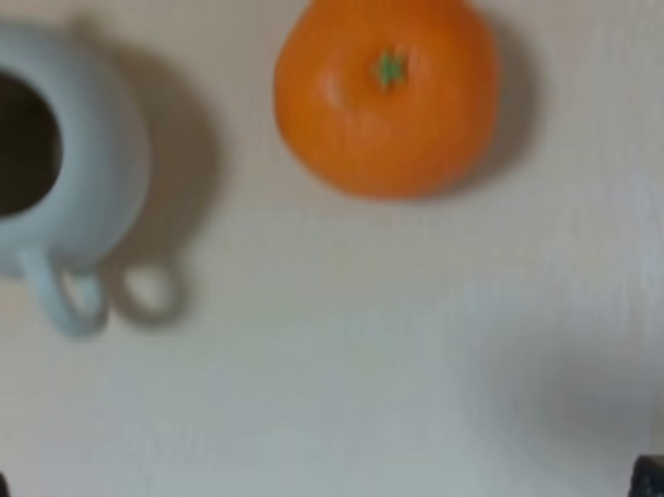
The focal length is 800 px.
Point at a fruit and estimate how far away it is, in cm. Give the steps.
Pixel: (387, 84)
Endpoints: (275, 99), (497, 99)
Apparent size = 497 − 275 = 222 px
Physical size ≈ 7.1 cm
Distance from the camera = focal length × physical size ÷ apparent size = 800 × 7.1 ÷ 222 = 25.6 cm
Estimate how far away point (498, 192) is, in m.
0.303
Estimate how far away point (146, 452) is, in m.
0.315
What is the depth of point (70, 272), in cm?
26.7
